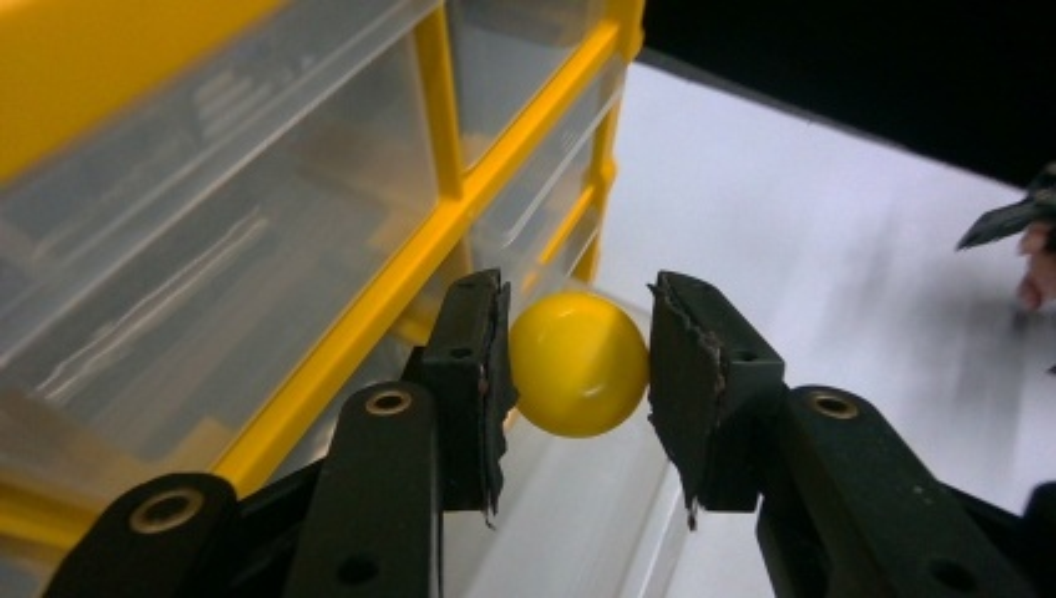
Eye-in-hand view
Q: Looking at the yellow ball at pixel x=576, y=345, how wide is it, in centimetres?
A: 2.3cm or so.
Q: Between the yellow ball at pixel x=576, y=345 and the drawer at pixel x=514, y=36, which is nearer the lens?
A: It looks like the yellow ball is nearer.
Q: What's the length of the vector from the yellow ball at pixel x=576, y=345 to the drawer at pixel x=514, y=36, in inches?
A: Close to 4.5in.
